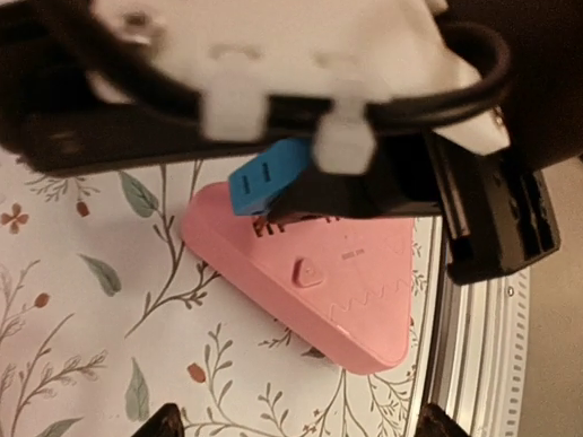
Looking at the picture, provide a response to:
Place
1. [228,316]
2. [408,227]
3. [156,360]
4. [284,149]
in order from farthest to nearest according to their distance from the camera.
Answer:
[408,227] > [228,316] > [156,360] > [284,149]

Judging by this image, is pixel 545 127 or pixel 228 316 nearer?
pixel 545 127

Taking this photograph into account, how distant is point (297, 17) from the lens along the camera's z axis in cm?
4.7

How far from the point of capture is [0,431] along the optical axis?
0.404 ft

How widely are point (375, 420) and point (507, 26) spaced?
235 millimetres

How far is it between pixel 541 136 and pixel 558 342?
446 millimetres

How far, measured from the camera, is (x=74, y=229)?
0.554 feet

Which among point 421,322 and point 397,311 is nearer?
point 397,311

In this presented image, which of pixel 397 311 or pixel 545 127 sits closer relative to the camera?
pixel 545 127

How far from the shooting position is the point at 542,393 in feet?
1.10

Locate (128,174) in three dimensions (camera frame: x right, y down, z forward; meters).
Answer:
(-0.086, -0.023, 0.190)

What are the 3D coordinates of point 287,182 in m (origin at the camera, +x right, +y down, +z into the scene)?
(-0.001, -0.012, 0.129)

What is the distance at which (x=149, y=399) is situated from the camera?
6.50 inches

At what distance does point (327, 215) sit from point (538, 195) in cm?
6.3

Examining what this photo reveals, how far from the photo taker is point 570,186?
20.66 inches

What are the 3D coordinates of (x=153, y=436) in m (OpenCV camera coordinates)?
(-0.031, 0.049, 0.073)

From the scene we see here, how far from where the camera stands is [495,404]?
287 mm

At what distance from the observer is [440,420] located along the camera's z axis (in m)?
0.08

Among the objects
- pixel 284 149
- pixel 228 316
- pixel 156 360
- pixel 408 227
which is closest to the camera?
pixel 284 149

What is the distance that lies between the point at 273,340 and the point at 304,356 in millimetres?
22

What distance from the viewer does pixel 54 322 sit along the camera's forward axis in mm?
153

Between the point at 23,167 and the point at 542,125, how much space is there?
211 millimetres
